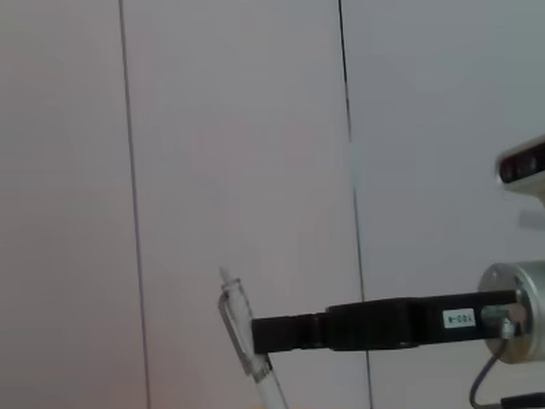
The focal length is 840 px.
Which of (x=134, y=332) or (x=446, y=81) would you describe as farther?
(x=446, y=81)

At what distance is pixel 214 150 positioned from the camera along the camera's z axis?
2.496 feet

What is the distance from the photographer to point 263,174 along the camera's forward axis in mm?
837

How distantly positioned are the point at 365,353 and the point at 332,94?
310mm

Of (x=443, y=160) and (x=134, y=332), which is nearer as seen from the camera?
(x=134, y=332)

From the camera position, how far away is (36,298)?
22.14 inches

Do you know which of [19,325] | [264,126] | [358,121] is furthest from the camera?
[358,121]

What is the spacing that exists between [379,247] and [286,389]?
0.233m

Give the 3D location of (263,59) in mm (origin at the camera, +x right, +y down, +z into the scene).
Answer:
(-9, -147, 855)

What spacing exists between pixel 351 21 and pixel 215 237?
388 millimetres

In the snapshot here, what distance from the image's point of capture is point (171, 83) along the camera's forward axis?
0.714m

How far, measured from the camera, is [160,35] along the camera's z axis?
0.706 metres

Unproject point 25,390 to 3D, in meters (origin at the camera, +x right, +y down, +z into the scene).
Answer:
(-0.163, 0.123, 0.547)

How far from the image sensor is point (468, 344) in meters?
0.940

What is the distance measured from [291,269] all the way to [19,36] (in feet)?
1.310

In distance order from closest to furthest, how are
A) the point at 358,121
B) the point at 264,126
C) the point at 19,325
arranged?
the point at 19,325 < the point at 264,126 < the point at 358,121

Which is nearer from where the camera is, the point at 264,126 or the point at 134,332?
the point at 134,332

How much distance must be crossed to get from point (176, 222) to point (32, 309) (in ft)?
0.578

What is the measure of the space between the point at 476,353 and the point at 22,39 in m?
0.606

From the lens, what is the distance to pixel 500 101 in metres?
0.931

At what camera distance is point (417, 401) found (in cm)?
96.7

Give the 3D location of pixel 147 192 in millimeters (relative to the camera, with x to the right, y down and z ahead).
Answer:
(-101, -10, 675)

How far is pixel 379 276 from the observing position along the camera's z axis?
99.2cm
